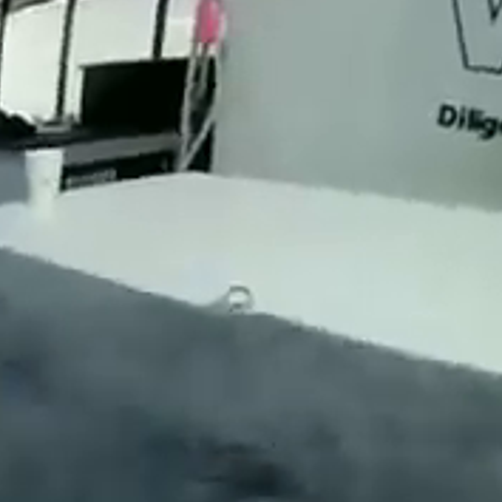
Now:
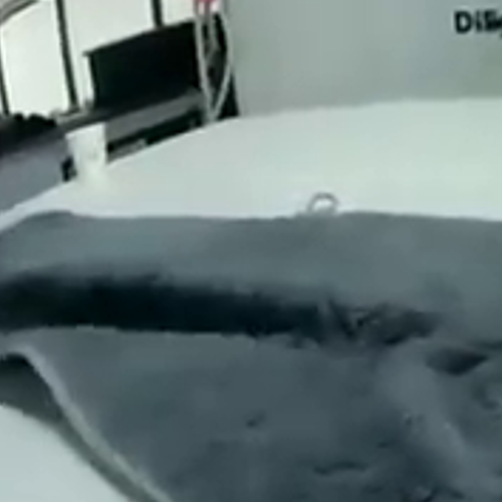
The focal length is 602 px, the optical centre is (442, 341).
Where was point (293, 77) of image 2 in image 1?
[272, 139]
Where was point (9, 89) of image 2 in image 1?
[2, 82]
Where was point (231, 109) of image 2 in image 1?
[204, 158]
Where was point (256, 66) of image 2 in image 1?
[239, 120]
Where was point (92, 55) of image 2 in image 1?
[87, 70]
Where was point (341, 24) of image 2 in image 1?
[329, 95]
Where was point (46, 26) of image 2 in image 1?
[52, 29]
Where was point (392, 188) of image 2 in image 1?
[317, 290]
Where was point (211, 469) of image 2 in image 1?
out of view
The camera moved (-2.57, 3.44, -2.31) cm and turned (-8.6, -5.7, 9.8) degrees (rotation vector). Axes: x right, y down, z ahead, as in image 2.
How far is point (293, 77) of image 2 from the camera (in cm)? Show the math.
Same point in image 1: (272, 139)
Lens distortion: too large to triangulate
Depth by eye ≈ 277.0 cm
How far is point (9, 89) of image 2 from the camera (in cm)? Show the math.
Same point in image 1: (2, 82)
Lens distortion: too large to triangulate
Depth by eye ≈ 388.3 cm
